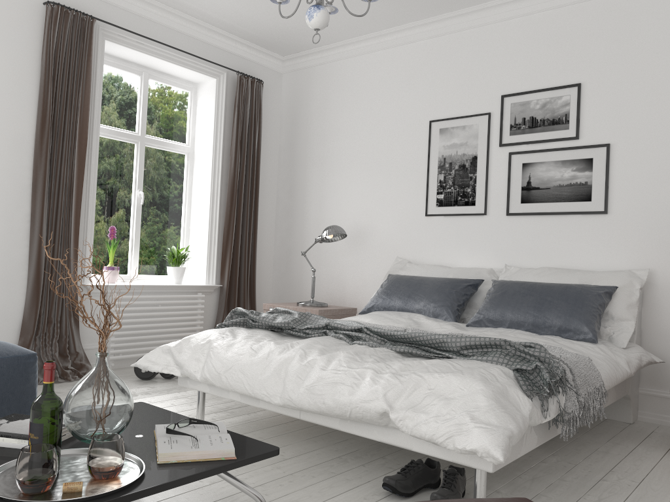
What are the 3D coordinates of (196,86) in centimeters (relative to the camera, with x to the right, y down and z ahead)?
(-134, -159, 562)

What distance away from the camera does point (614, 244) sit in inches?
156

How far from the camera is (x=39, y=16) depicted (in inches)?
164

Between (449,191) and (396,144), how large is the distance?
70cm

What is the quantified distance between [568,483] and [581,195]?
2.20 metres

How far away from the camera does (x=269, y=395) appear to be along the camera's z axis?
2641 mm

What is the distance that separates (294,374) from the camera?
2605 millimetres

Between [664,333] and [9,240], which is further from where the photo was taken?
[9,240]

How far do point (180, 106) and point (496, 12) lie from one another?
9.66ft

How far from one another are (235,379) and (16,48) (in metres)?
2.96

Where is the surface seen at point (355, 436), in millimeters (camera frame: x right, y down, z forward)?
(111, 1001, 3120)

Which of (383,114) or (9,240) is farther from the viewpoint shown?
(383,114)

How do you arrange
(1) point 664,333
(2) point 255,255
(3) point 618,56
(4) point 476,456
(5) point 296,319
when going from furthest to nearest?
(2) point 255,255
(3) point 618,56
(1) point 664,333
(5) point 296,319
(4) point 476,456

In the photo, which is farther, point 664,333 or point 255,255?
point 255,255

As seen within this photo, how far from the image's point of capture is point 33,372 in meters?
3.12

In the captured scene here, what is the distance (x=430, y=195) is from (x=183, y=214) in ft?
7.74

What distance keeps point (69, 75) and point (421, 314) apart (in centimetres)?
311

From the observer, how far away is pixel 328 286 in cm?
553

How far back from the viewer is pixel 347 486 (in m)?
2.41

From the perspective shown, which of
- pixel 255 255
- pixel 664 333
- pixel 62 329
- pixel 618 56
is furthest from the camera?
pixel 255 255

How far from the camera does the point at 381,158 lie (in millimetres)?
5219

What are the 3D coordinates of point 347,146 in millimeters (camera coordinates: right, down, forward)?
(114, -984, 5473)

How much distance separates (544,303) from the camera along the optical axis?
3602mm
